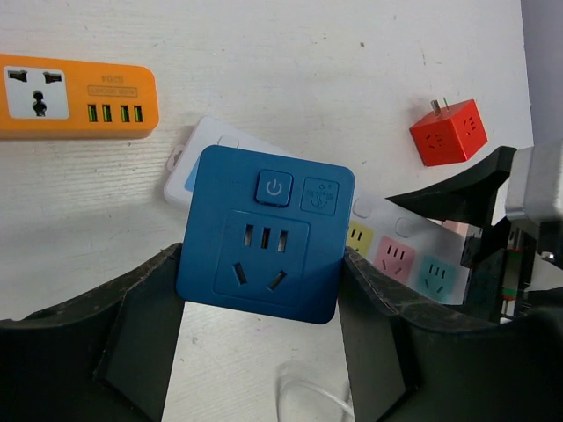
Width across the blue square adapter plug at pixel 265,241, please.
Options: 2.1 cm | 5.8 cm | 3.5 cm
5.8 cm

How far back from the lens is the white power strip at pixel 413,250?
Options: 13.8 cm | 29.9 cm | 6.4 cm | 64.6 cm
29.9 cm

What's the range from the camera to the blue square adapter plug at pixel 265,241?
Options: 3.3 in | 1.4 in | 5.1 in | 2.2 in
5.1 in

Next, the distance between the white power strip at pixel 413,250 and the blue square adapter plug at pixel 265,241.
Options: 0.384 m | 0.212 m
0.212 m

